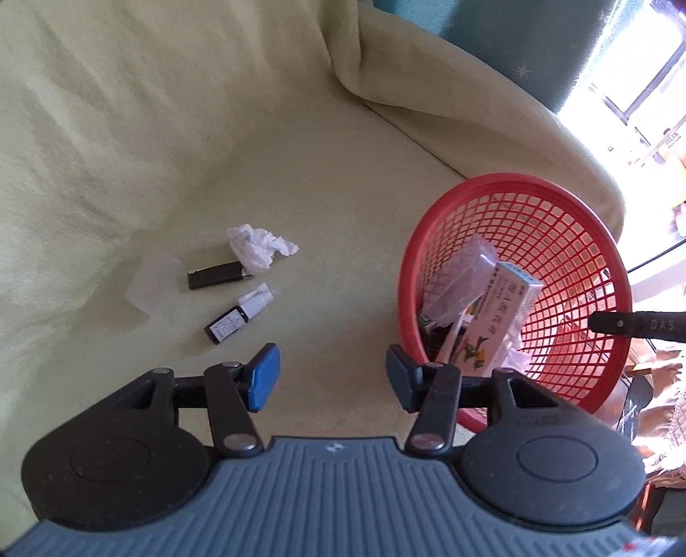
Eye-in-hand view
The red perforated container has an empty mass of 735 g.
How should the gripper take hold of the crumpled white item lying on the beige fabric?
It should pinch the item lightly and lift it slowly, as it appears thin and easily torn.

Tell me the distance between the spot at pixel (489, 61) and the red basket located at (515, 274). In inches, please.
approx. 14.2 inches

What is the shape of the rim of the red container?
Round

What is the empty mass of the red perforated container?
The empty mass of the red perforated container is 735 g.

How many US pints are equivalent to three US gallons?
Three US gallons are equivalent to 24 US pints.

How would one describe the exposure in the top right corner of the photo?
Very bright and overexposed

